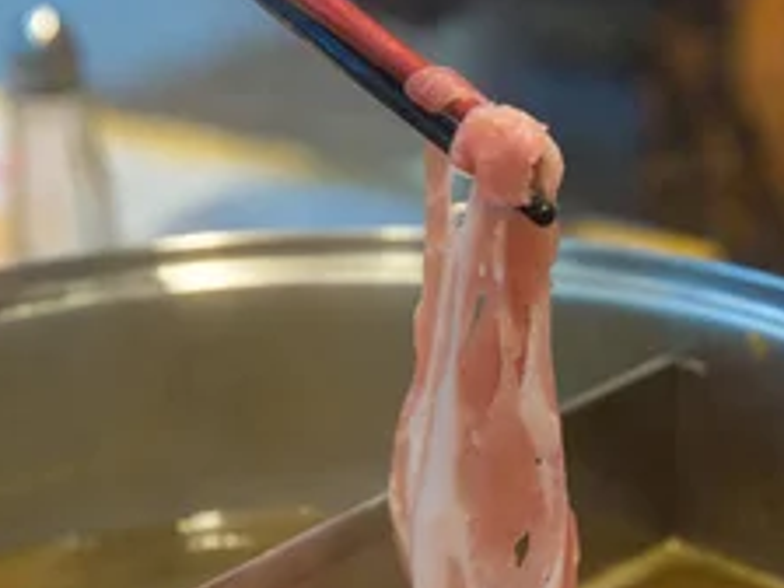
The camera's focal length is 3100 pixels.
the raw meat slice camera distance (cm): 57.1
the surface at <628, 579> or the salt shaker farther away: salt shaker
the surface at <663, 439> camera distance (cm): 65.3
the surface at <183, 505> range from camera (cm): 68.8
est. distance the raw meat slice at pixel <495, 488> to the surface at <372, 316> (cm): 10.6
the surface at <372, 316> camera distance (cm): 66.7
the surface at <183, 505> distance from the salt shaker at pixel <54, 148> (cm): 24.1
